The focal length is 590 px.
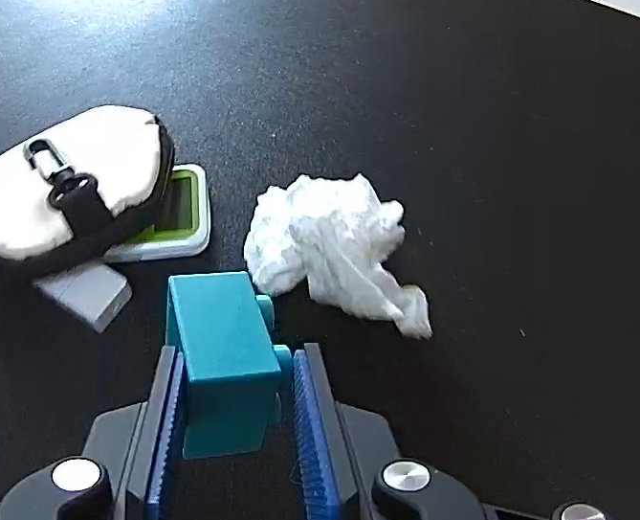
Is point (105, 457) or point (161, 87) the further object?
point (161, 87)

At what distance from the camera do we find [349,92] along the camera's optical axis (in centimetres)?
26.4

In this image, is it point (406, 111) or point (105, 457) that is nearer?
point (105, 457)

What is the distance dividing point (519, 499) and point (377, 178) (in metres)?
0.14

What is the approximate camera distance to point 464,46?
0.29m

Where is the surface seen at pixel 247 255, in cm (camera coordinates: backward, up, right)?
(-20.5, 0.2, -2.5)

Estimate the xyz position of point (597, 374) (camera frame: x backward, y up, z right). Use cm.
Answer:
(-19.2, -4.2, 10.0)

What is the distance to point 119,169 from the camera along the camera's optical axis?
198 millimetres

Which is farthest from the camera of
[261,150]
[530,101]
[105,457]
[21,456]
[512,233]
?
[530,101]

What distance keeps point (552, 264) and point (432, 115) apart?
88 millimetres

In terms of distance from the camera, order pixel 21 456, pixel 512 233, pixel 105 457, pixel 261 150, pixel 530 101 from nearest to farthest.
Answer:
pixel 105 457
pixel 21 456
pixel 512 233
pixel 261 150
pixel 530 101

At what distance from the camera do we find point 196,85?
26.6cm

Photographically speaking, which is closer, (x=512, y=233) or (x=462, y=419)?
(x=462, y=419)

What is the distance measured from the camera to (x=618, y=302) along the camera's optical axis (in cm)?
20.8

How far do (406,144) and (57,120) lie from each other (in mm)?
162

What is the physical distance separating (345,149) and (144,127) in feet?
0.27

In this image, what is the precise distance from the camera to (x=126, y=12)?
301mm

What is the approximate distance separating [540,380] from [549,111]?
0.14 m

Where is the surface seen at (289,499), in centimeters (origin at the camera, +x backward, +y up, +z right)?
(-17.0, -7.3, -0.8)

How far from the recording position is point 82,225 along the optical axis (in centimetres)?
18.5

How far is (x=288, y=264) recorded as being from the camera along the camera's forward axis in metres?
0.19

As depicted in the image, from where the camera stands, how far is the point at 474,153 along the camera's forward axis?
246 mm

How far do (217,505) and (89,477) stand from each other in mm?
102
